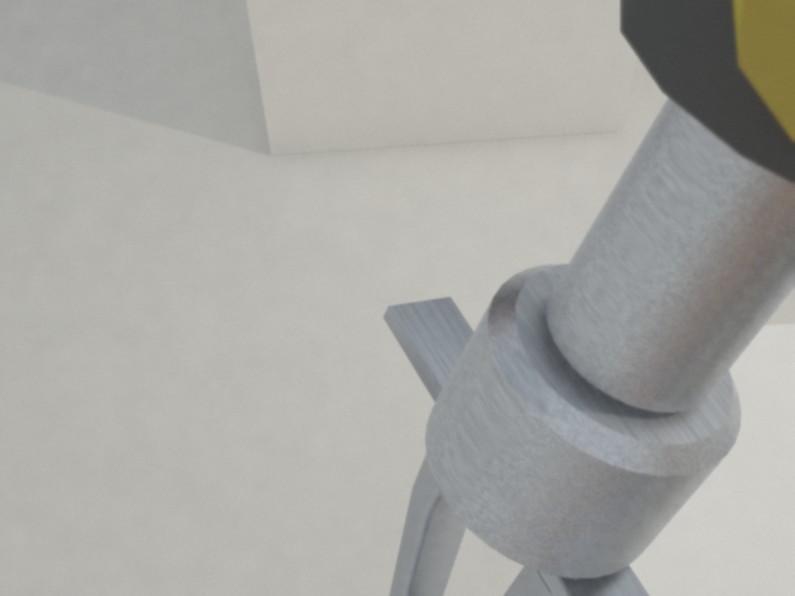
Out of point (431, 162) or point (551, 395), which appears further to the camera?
point (431, 162)

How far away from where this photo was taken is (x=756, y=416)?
2.263 feet

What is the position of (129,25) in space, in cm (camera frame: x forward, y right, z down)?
(203.4, -48.1, -49.0)

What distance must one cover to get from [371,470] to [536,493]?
4.430 ft

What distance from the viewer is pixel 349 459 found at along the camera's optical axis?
5.240ft

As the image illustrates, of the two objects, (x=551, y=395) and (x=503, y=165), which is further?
(x=503, y=165)

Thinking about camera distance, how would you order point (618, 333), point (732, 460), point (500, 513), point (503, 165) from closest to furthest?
point (618, 333), point (500, 513), point (732, 460), point (503, 165)

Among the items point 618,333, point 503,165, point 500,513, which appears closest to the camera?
point 618,333

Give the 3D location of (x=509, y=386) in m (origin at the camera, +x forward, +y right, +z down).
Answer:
(0.249, 0.025, 0.020)

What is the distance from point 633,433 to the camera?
0.801 ft

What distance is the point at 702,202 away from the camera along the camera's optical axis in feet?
0.70

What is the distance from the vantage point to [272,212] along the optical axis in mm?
1819

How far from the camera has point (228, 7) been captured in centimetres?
205.5

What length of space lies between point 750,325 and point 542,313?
50 millimetres

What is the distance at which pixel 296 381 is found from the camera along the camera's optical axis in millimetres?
1661

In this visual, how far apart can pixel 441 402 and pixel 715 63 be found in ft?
0.41

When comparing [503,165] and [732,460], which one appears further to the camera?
[503,165]

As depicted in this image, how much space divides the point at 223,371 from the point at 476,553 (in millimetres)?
458

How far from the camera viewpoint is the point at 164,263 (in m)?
1.77

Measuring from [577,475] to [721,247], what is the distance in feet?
0.20

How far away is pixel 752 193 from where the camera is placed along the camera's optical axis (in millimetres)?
207

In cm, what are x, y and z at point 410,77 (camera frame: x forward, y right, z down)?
(174.3, 2.1, -33.9)

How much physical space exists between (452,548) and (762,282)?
155 millimetres
